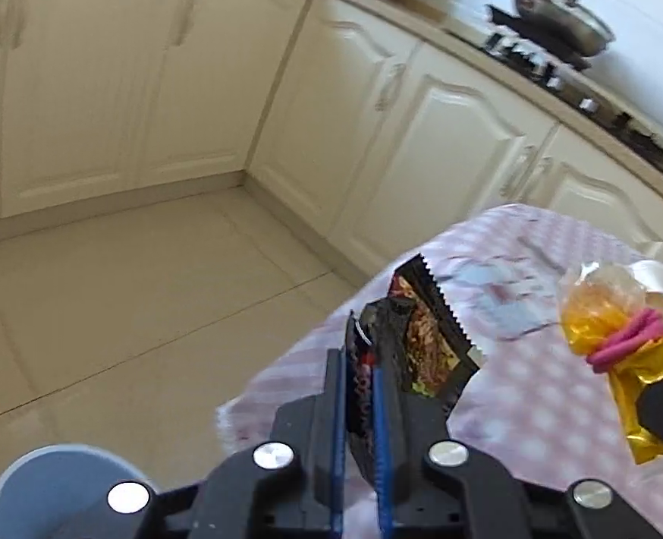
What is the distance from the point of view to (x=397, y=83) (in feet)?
3.76

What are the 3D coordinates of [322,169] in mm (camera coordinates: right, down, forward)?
(-27, -298, 1379)

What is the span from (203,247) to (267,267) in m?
0.20

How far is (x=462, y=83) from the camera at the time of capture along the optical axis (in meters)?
1.04

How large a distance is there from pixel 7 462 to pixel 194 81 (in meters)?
1.02

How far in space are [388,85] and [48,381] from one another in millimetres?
1084

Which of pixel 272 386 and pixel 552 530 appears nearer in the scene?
pixel 552 530

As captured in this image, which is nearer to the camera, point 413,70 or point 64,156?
point 64,156

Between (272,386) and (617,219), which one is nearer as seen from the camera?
(272,386)

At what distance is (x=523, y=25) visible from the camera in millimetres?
1042

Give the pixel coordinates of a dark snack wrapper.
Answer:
(419,342)

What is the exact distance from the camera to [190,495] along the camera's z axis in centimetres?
8.0

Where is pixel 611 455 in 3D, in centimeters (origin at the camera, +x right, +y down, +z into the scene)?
(15.5, 10.7, 21.3)

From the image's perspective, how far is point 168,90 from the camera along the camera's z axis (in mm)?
1117

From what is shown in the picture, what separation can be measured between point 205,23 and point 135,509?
3.984ft

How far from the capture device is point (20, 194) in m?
0.96

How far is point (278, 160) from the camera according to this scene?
1484 millimetres

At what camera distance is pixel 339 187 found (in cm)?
135.9
